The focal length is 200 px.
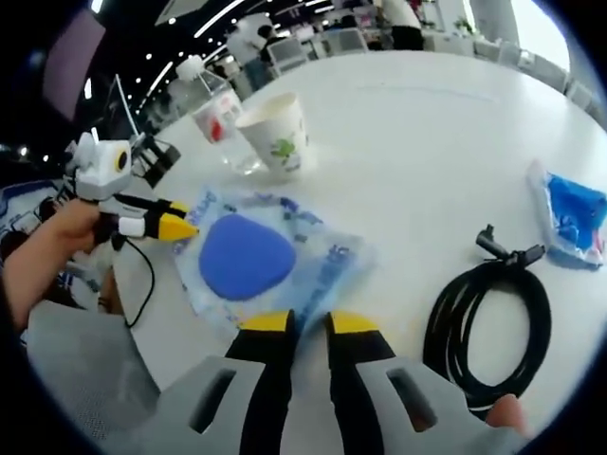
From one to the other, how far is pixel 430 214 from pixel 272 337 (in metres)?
0.139

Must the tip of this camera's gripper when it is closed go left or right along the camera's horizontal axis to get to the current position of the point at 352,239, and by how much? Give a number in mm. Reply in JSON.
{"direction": "right", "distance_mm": 20}

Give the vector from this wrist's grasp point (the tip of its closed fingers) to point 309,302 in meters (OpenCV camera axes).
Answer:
(-0.010, -0.003, -0.003)

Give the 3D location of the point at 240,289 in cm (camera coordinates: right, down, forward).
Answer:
(-5.3, 5.2, 14.5)

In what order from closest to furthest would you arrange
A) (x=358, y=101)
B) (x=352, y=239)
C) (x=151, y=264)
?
1. (x=352, y=239)
2. (x=151, y=264)
3. (x=358, y=101)

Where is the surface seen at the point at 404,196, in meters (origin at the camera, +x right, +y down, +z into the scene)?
(0.082, -0.023, 0.156)

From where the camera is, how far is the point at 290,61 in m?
2.016

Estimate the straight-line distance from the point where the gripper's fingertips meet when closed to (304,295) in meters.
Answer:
0.015

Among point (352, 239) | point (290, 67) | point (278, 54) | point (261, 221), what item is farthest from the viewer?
point (290, 67)

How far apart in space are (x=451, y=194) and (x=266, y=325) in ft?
0.557

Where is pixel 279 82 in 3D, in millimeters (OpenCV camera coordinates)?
(-110, -547, 639)

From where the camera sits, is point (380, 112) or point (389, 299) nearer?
point (389, 299)

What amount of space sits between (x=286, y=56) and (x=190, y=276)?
286.3 centimetres

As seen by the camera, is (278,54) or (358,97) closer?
(358,97)

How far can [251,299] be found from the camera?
5.51 inches

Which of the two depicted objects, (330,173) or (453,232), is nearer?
(453,232)

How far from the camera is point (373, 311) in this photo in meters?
0.114

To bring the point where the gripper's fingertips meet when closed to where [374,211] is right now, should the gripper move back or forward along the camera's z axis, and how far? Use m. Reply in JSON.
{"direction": "forward", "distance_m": 0.030}

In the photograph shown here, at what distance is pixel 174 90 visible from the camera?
125.08 inches

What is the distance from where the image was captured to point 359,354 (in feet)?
0.223

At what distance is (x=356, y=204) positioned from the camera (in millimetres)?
169

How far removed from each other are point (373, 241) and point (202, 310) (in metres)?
0.148

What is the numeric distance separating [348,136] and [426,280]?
19.3cm

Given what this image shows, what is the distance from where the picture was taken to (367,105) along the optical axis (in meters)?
0.276

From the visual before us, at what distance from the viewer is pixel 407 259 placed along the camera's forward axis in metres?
0.125

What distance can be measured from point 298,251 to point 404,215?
0.088 metres

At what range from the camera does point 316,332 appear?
0.118 meters
